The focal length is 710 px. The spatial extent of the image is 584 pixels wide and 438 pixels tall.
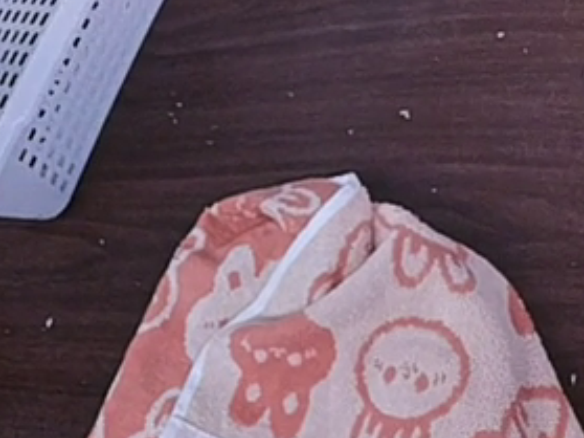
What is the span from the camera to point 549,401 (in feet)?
0.89

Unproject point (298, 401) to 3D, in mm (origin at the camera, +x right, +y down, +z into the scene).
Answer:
(3, 79, 301)

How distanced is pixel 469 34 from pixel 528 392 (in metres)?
0.23

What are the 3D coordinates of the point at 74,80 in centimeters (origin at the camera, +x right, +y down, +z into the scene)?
(-10.5, -6.9, 33.3)

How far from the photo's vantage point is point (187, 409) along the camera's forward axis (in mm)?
307

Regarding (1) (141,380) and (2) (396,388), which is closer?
(2) (396,388)

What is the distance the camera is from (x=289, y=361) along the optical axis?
30.2 centimetres

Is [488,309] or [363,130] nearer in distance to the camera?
[488,309]

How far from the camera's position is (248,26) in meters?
0.46

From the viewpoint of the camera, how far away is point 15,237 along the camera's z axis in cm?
39.9

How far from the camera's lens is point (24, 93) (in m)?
0.29

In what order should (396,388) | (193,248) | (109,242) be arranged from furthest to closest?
(109,242) → (193,248) → (396,388)

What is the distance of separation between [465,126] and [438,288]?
0.425 feet

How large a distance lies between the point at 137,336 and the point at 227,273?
5.4 centimetres

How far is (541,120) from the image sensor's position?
0.37 metres

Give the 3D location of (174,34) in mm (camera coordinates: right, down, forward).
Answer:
(-78, -126, 468)

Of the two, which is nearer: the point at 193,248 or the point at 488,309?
the point at 488,309

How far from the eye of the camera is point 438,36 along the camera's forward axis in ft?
1.38

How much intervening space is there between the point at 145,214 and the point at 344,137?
0.12 m

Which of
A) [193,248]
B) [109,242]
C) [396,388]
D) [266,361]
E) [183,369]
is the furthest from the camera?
[109,242]

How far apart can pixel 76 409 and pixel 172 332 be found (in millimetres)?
63

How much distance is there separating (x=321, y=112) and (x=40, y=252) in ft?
0.59

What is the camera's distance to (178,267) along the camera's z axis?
13.62 inches
